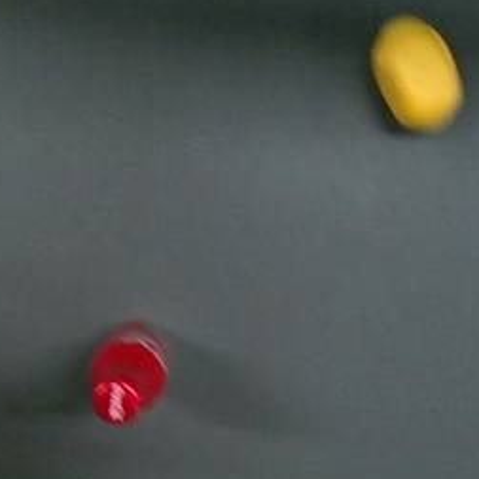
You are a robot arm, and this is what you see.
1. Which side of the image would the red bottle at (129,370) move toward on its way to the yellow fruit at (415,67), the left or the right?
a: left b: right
b
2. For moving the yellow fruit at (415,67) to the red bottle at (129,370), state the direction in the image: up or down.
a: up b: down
b
